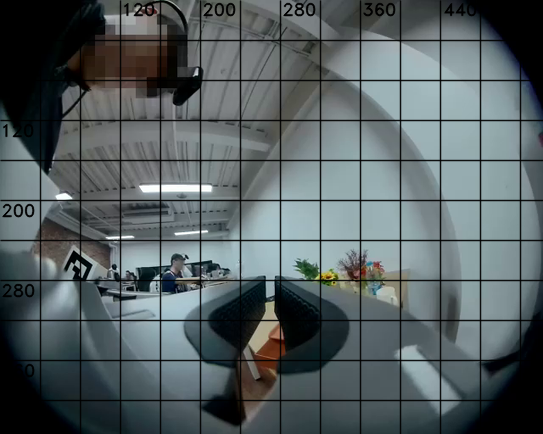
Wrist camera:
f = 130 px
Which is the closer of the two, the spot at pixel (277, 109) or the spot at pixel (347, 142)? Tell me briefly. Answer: Looks like the spot at pixel (347, 142).
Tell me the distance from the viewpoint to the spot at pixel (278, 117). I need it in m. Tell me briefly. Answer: The spot at pixel (278, 117) sits about 1.77 m away.
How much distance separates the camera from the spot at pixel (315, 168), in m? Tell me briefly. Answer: About 1.38 m from the camera.
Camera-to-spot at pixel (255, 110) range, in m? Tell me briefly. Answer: About 1.64 m.
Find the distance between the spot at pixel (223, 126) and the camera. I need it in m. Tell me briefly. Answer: It's 1.70 m away.
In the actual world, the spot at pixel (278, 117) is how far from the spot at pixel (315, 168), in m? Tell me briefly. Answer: ~1.16 m
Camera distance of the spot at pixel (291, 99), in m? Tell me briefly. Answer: Its depth is about 1.45 m.
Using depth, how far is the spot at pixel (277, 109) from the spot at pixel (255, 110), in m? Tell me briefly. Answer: 0.33 m
